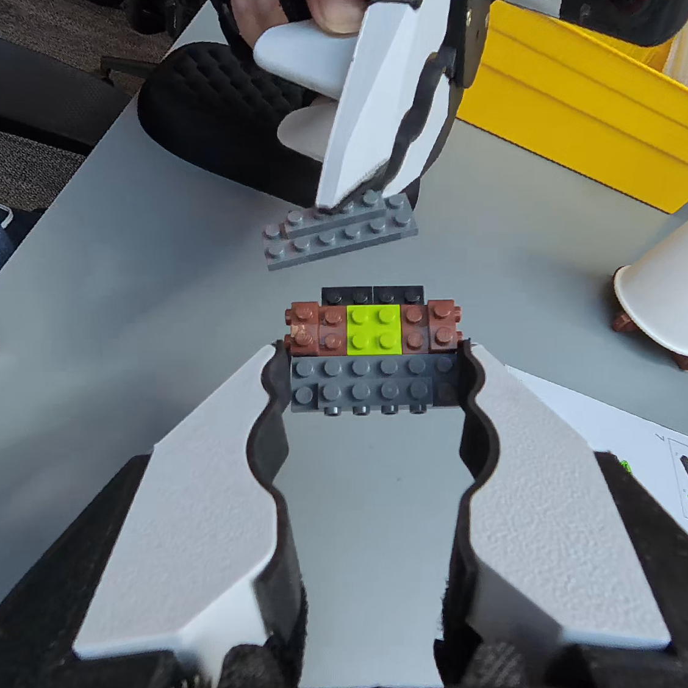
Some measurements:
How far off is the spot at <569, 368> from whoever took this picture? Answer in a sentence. From the lens, the spot at <569, 368> is about 0.310 meters away.
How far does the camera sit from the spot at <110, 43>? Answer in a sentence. The z-distance from the camera to the spot at <110, 43> is 1.655 meters.
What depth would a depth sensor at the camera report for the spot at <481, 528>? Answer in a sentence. From where the picture was taken, the spot at <481, 528> is about 0.073 meters away.
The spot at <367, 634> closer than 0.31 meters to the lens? Yes.
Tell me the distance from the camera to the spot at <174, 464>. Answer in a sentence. Looking through the camera, the spot at <174, 464> is about 0.090 meters away.
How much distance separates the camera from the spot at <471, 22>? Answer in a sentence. From the viewpoint of this photo, the spot at <471, 22> is 0.210 meters away.
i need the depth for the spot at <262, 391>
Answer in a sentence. Along the camera's viewing axis, the spot at <262, 391> is 0.110 meters out.
